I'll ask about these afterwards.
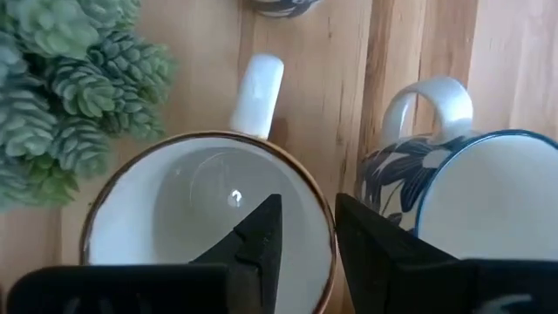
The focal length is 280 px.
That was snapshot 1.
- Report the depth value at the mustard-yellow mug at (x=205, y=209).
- 13.2 cm.
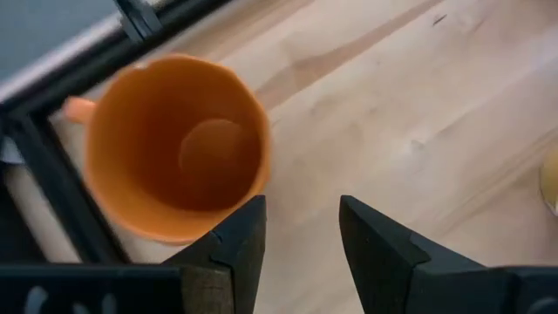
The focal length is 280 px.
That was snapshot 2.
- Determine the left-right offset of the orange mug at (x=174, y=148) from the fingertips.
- 9.0 cm left.
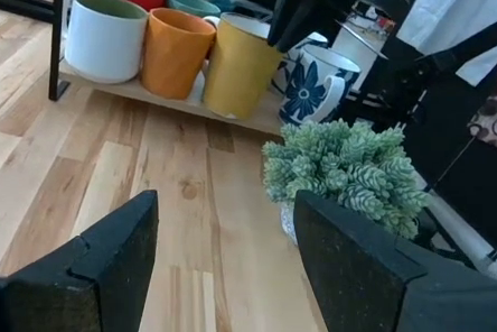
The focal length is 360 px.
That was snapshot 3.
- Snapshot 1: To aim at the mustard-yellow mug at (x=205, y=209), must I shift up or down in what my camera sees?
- Down.
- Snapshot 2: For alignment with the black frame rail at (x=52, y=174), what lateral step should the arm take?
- 18.7 cm left.
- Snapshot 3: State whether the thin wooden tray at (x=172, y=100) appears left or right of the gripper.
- Left.
